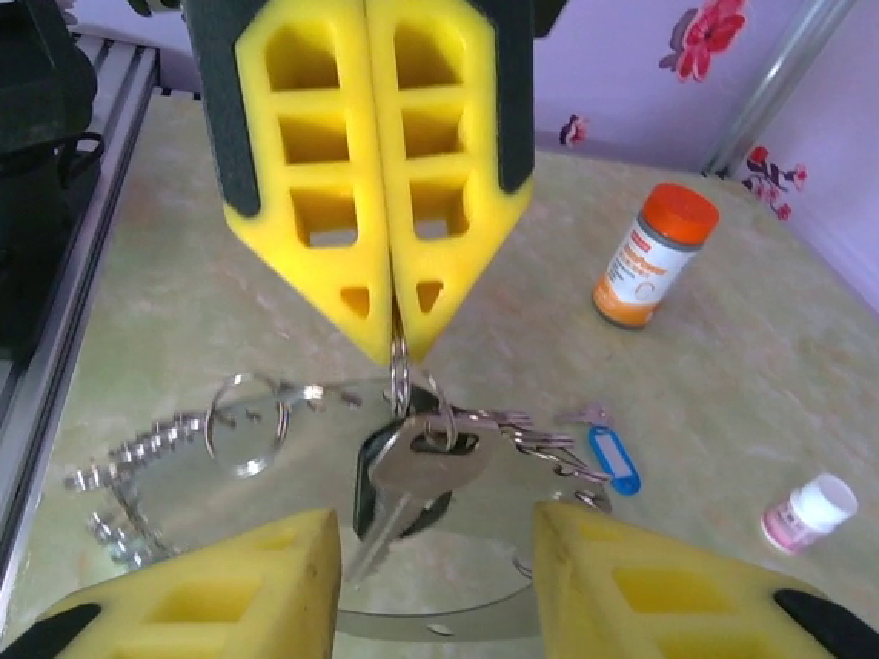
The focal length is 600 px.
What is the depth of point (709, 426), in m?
0.429
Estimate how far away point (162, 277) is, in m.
0.397
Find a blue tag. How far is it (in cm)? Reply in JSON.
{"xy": [616, 463], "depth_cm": 37.6}
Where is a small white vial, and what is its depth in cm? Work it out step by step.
Pixel: (807, 512)
Edges: (768, 538), (849, 489)
Span in the image = sqrt((849 - 768)^2 + (538 - 489)^2) = 95 px
Physical span ≈ 5.6 cm
Depth = focal length * physical span / span in the image = 600 * 5.6 / 95 = 35.4 cm
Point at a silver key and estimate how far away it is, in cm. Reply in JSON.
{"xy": [446, 469], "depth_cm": 11.3}
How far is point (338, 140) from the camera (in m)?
0.099
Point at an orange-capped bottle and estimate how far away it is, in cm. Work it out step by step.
Pixel: (652, 252)
Edges: (607, 317), (695, 191)
Span in the image = sqrt((695 - 607)^2 + (317 - 191)^2) = 154 px
Physical span ≈ 11.5 cm
Depth = focal length * physical span / span in the image = 600 * 11.5 / 154 = 44.8 cm
